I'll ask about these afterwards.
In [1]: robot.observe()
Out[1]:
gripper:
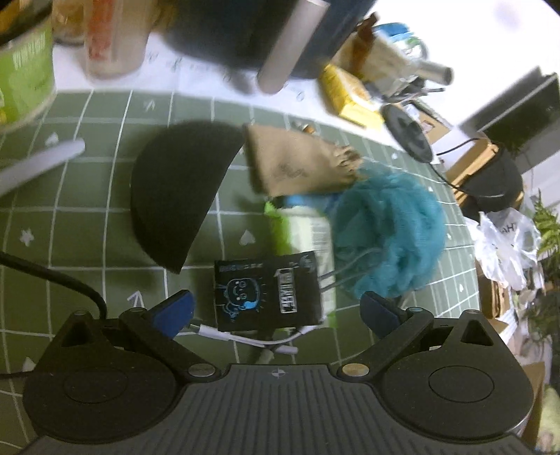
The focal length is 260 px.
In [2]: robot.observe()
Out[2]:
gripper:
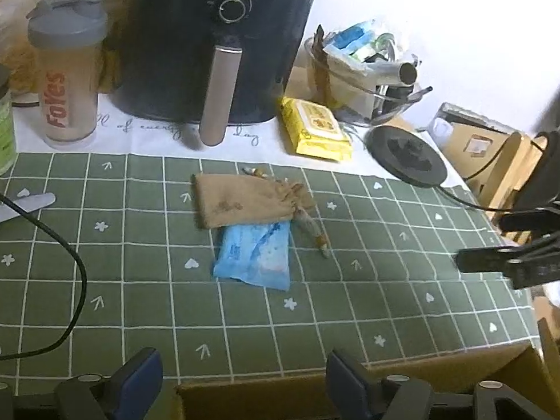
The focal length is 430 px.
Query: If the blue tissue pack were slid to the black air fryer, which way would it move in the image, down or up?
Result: up
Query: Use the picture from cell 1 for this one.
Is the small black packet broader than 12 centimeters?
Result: no
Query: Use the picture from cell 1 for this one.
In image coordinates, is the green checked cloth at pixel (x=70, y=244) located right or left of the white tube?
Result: left
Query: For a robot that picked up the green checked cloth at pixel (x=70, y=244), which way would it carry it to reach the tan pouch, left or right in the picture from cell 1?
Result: right
